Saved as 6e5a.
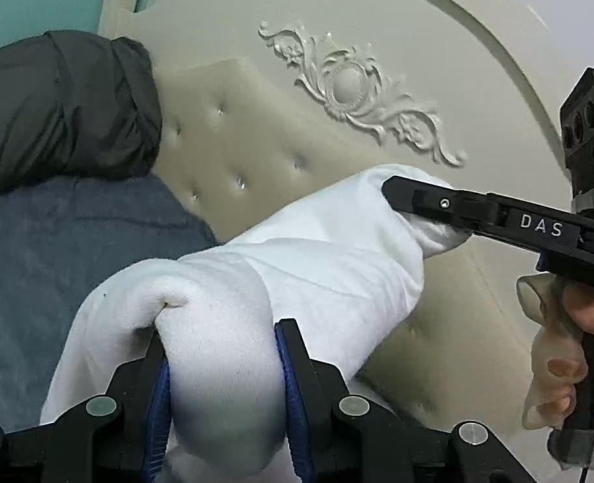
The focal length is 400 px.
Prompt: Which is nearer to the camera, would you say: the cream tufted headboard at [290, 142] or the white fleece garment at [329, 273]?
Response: white fleece garment

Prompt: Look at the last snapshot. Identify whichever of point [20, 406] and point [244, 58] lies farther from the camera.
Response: point [244, 58]

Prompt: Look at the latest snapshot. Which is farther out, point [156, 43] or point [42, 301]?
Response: point [156, 43]

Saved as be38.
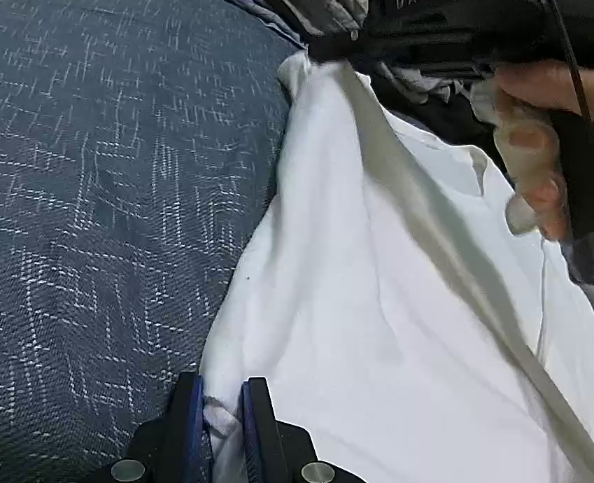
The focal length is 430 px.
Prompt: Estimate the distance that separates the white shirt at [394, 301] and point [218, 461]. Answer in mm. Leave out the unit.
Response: 116

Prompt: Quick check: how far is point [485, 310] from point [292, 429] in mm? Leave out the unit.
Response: 190

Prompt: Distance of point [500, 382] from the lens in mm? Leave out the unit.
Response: 212

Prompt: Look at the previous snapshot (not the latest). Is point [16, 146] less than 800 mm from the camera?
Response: yes

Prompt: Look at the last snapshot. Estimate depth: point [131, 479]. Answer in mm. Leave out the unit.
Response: 68

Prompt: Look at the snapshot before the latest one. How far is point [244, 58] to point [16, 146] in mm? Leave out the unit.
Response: 450

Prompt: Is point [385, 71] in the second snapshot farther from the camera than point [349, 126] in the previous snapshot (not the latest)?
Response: no

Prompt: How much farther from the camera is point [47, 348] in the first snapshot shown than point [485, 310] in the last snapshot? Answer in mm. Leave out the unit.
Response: 235

